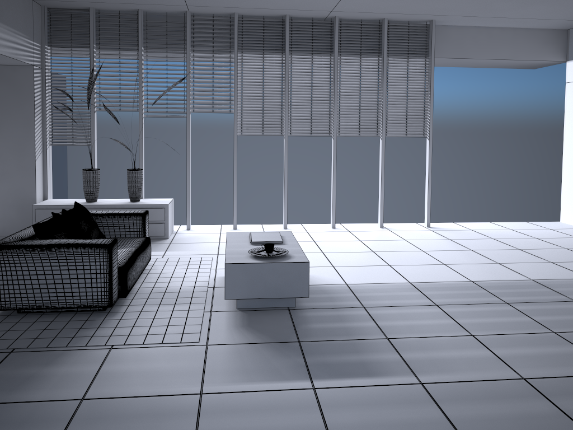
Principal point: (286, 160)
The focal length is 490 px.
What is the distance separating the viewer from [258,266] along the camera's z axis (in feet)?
12.4

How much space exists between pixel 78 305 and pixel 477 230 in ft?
18.3

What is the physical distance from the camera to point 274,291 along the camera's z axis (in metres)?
3.79

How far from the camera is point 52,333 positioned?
11.0 ft

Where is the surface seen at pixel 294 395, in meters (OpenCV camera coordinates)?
(0.04, 1.24, 2.60)

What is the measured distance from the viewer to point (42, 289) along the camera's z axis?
3.61 metres

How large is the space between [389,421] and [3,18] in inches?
221

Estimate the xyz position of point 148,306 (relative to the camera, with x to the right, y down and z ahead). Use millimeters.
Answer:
(-1093, 1154, 3891)

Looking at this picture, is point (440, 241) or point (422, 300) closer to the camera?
point (422, 300)

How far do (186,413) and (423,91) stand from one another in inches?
236

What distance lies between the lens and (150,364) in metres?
2.92

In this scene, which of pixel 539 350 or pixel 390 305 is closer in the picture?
pixel 539 350

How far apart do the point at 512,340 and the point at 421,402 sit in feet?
3.74

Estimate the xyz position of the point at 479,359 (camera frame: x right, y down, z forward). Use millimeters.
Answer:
(1192, 1226, 3040)

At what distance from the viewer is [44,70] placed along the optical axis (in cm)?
665

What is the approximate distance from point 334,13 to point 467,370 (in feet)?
17.0

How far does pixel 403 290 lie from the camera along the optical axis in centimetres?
437

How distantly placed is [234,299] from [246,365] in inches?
45.8

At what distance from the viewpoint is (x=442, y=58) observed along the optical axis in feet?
25.0

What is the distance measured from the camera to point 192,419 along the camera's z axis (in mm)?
2369

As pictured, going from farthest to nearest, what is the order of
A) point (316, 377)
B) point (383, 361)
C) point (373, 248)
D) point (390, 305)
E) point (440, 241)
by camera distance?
point (440, 241), point (373, 248), point (390, 305), point (383, 361), point (316, 377)

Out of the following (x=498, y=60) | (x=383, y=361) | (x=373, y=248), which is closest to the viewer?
(x=383, y=361)

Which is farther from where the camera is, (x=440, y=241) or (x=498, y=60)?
(x=498, y=60)
